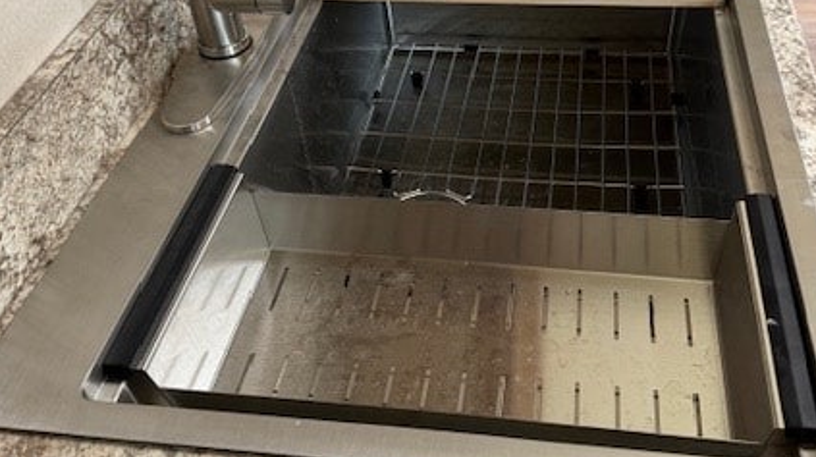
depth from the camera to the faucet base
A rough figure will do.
Looks like 1.2 m.
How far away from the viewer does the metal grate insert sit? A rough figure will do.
Around 1.3 m.
